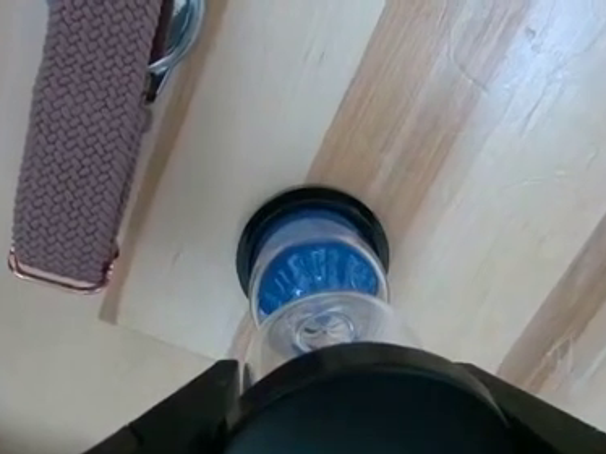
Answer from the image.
(1) Is it wrong to say that the maroon braided strap at (85, 138) sits right of the hourglass at (320, 308) from the camera's point of view?
Solution: yes
(2) If a divider were set up midway between the hourglass at (320, 308) and the maroon braided strap at (85, 138), which compartment would the maroon braided strap at (85, 138) end up in, from the camera's view: left or right?
Solution: left
(3) Reading the photo row by row from the top, which of the hourglass at (320, 308) or the maroon braided strap at (85, 138) would you reach first?
Solution: the maroon braided strap
